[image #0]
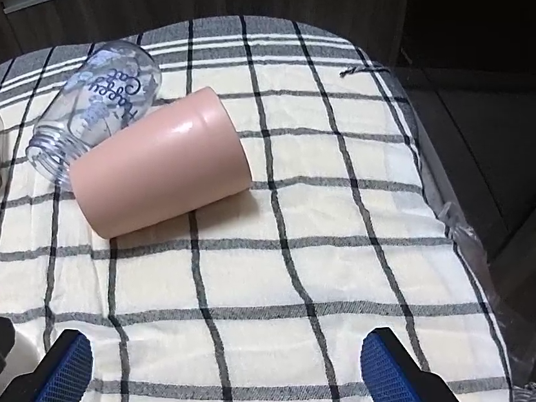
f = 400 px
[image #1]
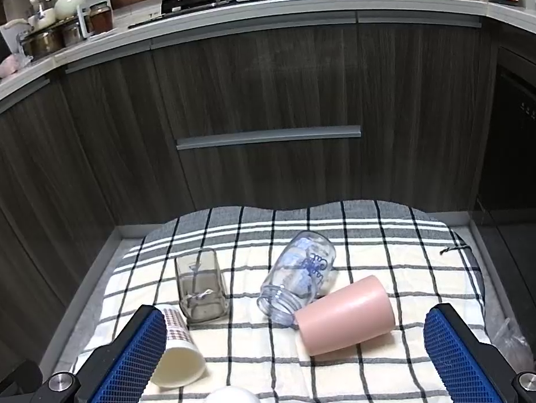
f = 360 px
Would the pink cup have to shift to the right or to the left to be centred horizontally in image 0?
right
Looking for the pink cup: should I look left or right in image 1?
right
